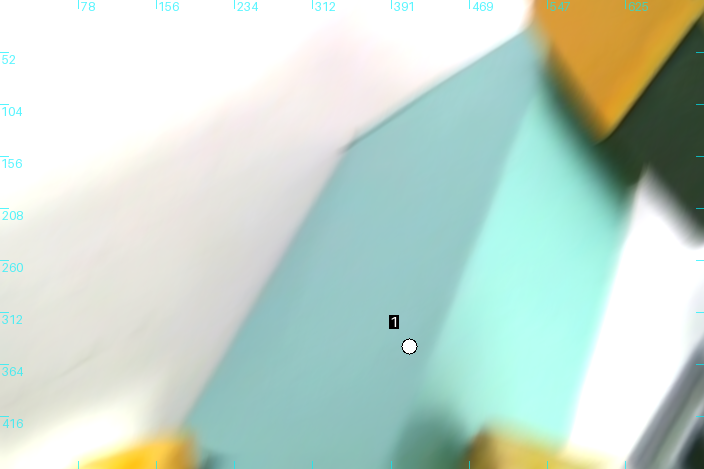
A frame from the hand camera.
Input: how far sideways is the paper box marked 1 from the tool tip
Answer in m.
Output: Right: 0.015 m
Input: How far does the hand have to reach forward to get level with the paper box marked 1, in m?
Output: 0.016 m
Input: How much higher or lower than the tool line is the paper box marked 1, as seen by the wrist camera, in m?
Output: Up: 0.013 m
